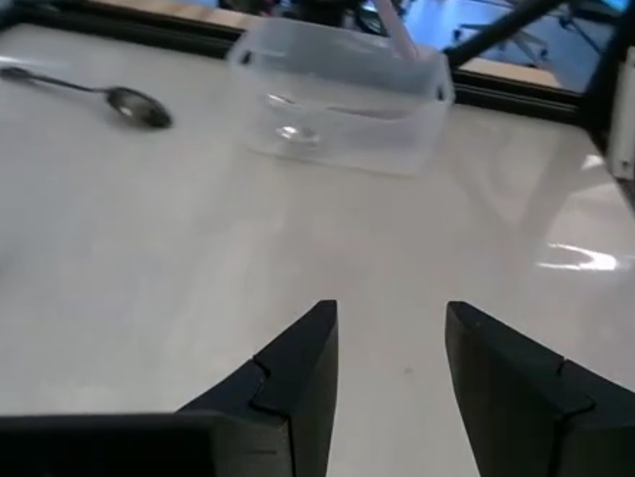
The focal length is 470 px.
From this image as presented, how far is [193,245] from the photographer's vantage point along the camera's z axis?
36.1cm

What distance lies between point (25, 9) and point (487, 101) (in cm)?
60.3

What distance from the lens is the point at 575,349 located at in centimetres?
32.2

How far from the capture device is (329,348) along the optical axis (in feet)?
0.274

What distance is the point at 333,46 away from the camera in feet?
1.671

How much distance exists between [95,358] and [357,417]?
0.522 ft

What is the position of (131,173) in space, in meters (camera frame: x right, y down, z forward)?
(-0.162, -0.057, 0.420)

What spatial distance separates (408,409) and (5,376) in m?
0.230

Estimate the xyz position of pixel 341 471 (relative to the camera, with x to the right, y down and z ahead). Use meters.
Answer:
(0.013, 0.125, 0.248)

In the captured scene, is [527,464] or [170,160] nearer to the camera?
[527,464]

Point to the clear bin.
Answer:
(346, 114)

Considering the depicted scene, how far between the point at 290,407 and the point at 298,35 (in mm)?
509

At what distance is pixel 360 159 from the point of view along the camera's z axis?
455 millimetres

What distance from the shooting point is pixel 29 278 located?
0.322m

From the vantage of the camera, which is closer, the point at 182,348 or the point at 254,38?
the point at 182,348

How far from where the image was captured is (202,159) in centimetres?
44.8

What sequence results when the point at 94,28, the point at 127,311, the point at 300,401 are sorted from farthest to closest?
the point at 94,28, the point at 127,311, the point at 300,401

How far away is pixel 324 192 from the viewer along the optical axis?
0.431 meters
